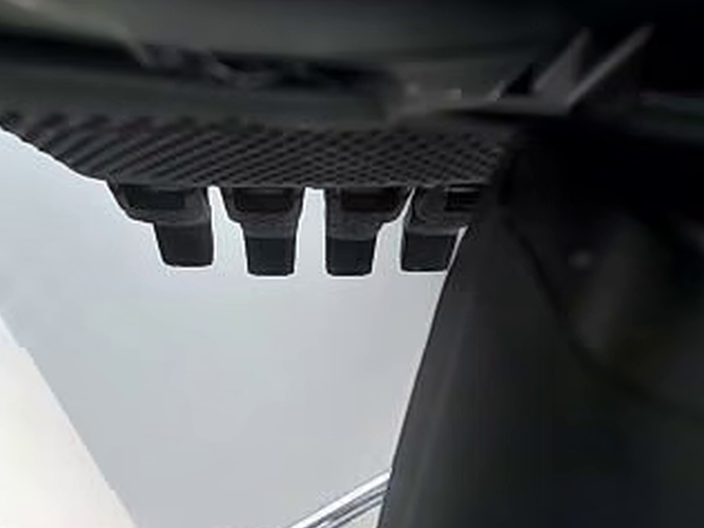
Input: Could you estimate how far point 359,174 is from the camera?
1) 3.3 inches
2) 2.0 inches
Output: 1
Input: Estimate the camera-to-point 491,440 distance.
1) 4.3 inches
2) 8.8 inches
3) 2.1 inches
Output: 3
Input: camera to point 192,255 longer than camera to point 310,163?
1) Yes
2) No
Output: 1
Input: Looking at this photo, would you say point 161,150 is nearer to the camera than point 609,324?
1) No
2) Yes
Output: 1
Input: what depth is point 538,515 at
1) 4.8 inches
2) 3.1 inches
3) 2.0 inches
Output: 3
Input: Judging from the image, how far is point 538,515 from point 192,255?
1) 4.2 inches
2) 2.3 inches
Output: 1
